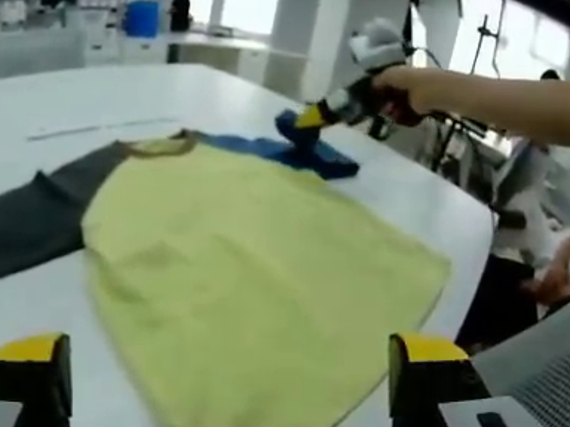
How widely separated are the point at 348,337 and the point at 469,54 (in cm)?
481.1

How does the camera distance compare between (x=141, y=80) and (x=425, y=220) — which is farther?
(x=141, y=80)

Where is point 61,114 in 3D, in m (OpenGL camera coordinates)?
(-0.410, 0.187, -0.459)

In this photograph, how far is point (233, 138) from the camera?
20.24 inches

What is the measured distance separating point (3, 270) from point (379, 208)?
454mm

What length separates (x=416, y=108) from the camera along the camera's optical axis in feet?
1.194

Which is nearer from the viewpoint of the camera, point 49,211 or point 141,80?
point 49,211

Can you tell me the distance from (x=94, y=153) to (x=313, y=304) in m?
0.343

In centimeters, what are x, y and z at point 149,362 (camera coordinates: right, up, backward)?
(-8.3, -9.8, -17.3)

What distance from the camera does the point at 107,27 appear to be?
1775mm

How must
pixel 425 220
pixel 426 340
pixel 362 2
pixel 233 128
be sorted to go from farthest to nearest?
pixel 362 2 > pixel 233 128 > pixel 425 220 > pixel 426 340

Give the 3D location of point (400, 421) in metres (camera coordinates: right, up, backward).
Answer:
(0.040, -0.066, -0.080)

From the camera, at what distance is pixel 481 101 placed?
302 millimetres

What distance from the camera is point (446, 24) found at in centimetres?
359.0

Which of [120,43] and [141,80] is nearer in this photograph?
[141,80]

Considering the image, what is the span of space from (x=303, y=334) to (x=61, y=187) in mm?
295

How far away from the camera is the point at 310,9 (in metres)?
3.681

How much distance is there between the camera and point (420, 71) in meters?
0.340

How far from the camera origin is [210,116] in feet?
1.992

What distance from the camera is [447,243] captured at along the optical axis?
416 millimetres

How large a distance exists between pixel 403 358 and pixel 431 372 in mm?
13

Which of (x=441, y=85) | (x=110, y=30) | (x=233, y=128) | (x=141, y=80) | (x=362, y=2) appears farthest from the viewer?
(x=362, y=2)

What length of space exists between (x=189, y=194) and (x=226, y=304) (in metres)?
0.158
